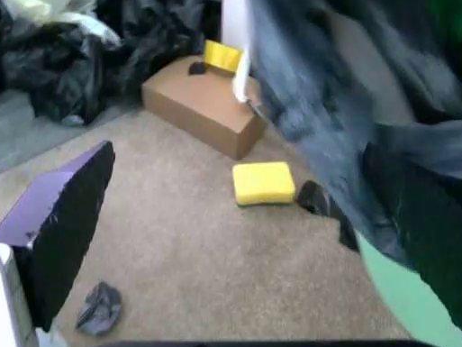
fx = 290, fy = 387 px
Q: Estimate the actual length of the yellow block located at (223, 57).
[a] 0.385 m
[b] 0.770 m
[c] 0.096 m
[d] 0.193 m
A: [c] 0.096 m
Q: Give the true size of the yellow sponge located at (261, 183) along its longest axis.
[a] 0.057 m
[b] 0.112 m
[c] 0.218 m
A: [b] 0.112 m
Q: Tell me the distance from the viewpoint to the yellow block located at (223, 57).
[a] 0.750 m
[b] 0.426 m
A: [a] 0.750 m
